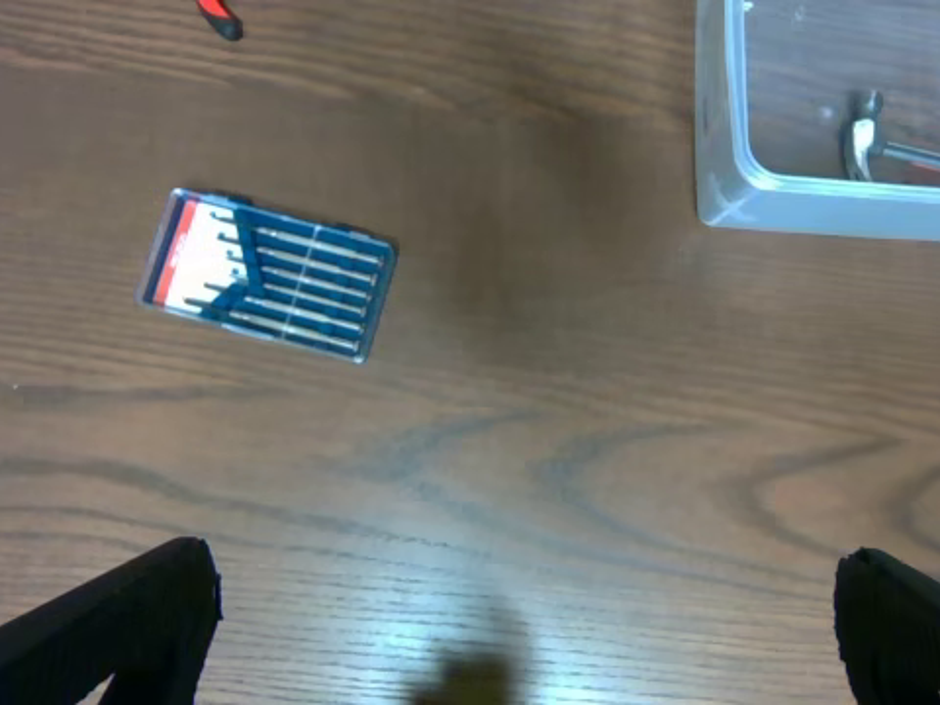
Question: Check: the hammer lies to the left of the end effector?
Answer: nope

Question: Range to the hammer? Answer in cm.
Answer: 39.3 cm

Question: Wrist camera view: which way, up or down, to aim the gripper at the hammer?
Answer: up

